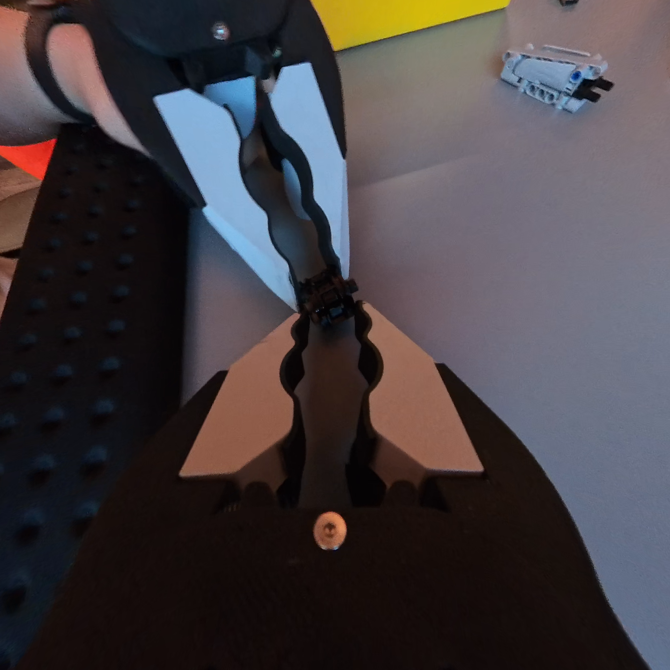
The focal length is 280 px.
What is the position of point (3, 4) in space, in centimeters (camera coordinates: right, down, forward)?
(-52.5, -52.5, 44.6)

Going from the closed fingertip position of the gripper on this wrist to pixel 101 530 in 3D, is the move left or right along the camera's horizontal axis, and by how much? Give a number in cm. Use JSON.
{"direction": "left", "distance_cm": 4.3}

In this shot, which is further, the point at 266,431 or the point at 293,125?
the point at 293,125

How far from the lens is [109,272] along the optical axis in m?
0.163

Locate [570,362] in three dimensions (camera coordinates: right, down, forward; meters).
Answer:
(0.124, 0.014, 0.148)

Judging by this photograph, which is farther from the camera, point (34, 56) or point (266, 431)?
point (34, 56)

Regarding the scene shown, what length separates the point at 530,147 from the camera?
0.661 ft

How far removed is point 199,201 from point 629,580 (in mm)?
237

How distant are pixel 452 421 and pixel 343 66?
0.316 metres

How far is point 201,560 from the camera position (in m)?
0.047

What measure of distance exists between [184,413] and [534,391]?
6.23 inches

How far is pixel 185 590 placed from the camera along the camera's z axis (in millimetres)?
43

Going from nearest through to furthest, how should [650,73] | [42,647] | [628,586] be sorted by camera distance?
[42,647], [628,586], [650,73]

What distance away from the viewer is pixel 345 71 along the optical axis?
0.813 feet

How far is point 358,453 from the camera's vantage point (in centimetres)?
13.9

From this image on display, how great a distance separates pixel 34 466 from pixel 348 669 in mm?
165

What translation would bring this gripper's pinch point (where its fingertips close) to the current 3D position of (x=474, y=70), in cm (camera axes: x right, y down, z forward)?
(11.9, -20.9, 8.3)

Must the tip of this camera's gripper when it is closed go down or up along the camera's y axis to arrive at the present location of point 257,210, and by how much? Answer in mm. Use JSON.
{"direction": "up", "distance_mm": 43}

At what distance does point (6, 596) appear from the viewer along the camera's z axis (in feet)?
0.361

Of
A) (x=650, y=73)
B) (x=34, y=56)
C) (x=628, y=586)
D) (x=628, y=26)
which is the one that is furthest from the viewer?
(x=628, y=26)

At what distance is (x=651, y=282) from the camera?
160mm

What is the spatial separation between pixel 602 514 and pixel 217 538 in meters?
0.163

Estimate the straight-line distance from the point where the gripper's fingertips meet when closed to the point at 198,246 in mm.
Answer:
110

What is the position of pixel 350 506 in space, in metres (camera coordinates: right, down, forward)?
(0.007, 0.080, 0.131)

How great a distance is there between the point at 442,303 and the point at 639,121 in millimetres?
210

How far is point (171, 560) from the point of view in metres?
0.047
